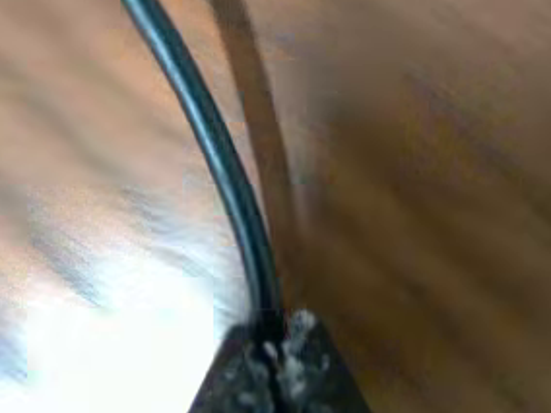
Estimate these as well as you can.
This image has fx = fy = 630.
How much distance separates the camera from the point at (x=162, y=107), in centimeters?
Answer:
Estimated at 9.7 centimeters.
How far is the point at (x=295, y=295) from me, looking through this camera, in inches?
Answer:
The depth is 3.9 inches.
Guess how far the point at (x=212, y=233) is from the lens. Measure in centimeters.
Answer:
The camera is 9.9 centimeters from the point at (x=212, y=233).
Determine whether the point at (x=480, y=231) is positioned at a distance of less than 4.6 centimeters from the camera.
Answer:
nope
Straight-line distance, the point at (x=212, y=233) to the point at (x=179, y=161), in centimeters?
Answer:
It's about 1.2 centimeters.
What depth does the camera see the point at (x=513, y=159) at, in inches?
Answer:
3.6 inches.
